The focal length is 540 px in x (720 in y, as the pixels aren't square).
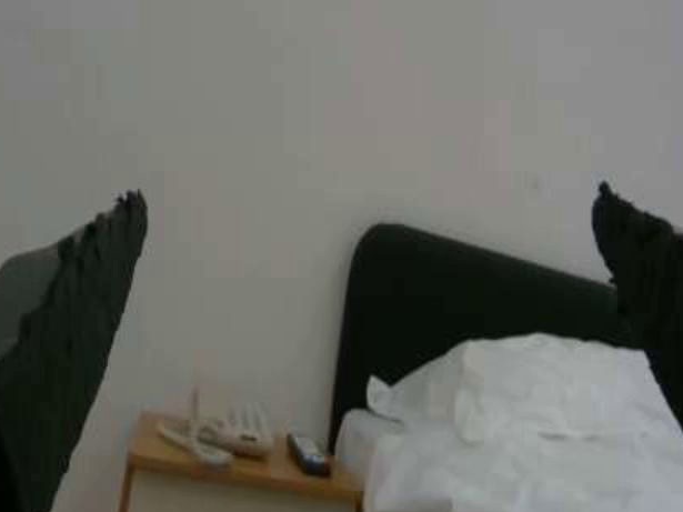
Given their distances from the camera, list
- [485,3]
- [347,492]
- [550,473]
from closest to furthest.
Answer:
[550,473]
[347,492]
[485,3]

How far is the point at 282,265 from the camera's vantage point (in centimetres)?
123.1

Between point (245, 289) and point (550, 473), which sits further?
point (245, 289)

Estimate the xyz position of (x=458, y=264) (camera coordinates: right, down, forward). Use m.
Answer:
(0.279, 0.014, 1.314)

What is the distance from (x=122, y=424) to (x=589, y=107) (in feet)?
4.35

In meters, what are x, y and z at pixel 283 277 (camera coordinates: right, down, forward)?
(-0.132, 0.034, 1.231)

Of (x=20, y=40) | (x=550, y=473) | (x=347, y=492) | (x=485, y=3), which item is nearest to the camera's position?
(x=550, y=473)

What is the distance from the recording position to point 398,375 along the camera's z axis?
1.26m

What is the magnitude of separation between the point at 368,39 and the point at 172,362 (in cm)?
72.2

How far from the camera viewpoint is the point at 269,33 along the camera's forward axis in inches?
48.29

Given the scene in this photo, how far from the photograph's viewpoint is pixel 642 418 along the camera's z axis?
0.93m

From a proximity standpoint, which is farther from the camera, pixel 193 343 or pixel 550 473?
pixel 193 343

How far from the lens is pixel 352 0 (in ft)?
4.22

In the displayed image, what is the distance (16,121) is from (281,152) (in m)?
0.55

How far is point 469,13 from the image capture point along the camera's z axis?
138.2cm

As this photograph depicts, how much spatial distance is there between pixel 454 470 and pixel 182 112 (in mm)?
802

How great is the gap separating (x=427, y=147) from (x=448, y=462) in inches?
28.26

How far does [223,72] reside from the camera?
119.6cm

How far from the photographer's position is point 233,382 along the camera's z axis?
1193 millimetres

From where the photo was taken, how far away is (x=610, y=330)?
1432 mm

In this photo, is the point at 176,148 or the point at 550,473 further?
the point at 176,148

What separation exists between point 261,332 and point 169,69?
48.1 cm

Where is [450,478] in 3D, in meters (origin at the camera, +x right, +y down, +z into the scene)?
(0.140, 0.215, 0.719)
